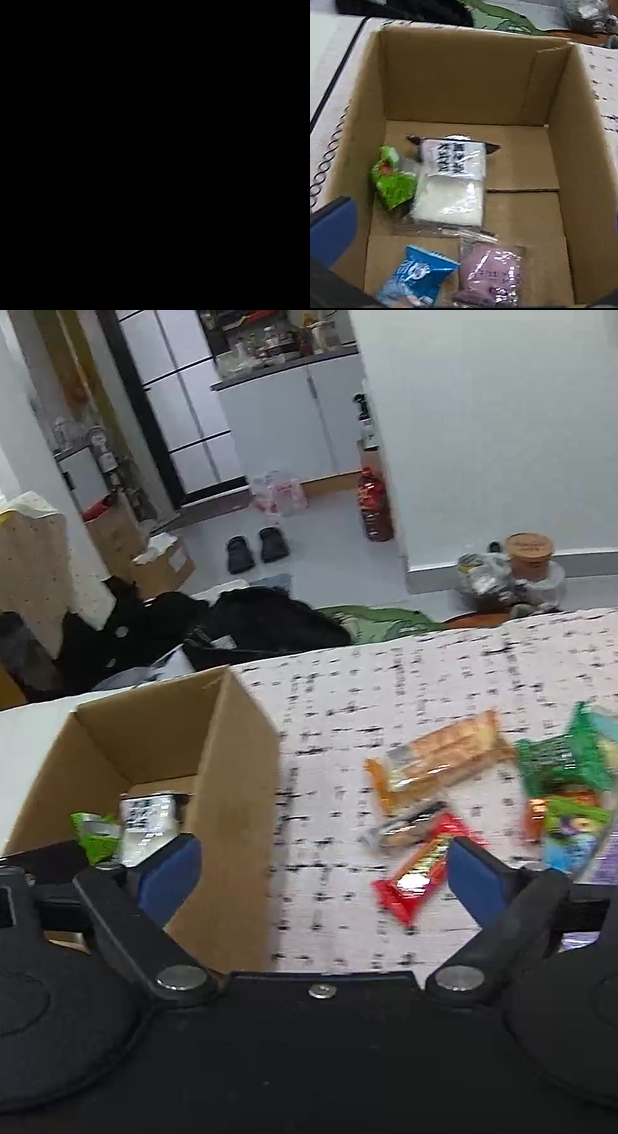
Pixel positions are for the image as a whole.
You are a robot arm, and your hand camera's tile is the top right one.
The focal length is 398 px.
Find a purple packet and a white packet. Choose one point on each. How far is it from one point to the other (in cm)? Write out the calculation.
Purple packet: pixel (490, 272), depth ~ 22.8 cm
White packet: pixel (452, 182), depth ~ 27.3 cm
Gap across the image ~ 5.5 cm
Depth gap = 27.3 - 22.8 = 4.5 cm
Distance = sqrt(gap across the image**2 + depth gap**2) = sqrt(5.5**2 + 4.5**2) = 7.1 cm
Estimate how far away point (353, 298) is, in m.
0.06
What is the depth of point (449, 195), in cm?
27.0
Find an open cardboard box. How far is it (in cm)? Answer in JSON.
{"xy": [591, 122], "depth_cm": 25.3}
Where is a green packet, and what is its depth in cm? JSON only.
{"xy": [391, 182], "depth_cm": 25.2}
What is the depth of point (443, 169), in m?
0.27
